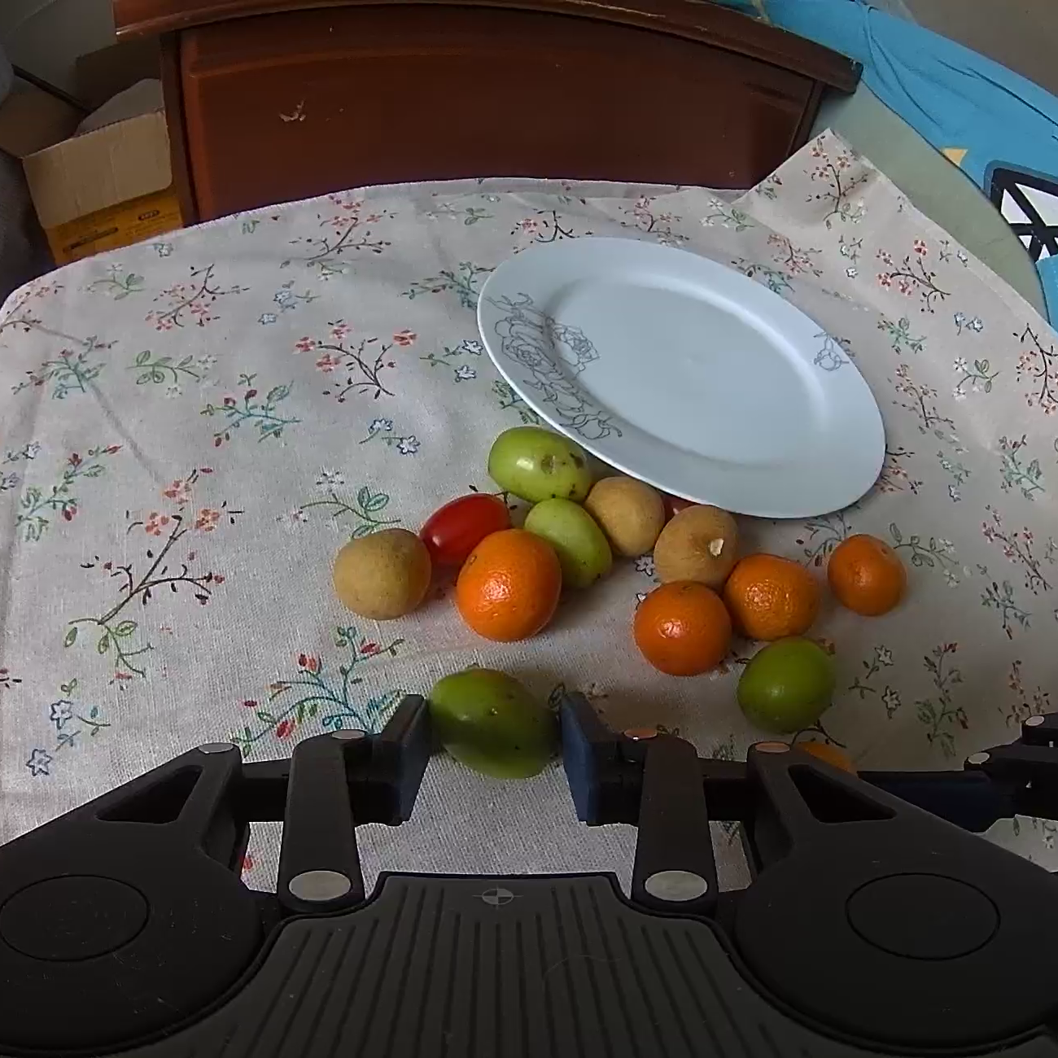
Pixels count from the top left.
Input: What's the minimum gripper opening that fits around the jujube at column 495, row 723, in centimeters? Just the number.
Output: 3.6
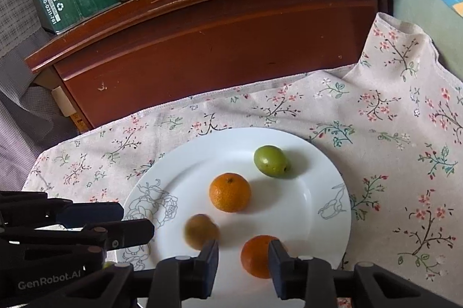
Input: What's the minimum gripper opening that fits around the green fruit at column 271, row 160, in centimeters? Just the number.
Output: 2.7
